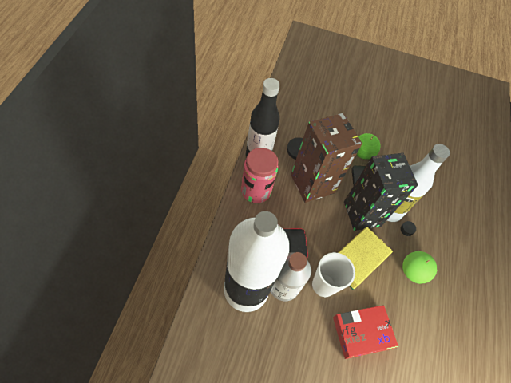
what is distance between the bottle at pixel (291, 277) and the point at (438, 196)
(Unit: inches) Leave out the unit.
18.3

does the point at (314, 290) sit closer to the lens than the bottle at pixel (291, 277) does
No

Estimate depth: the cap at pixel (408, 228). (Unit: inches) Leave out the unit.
34.6

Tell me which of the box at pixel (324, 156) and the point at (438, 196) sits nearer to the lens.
box at pixel (324, 156)

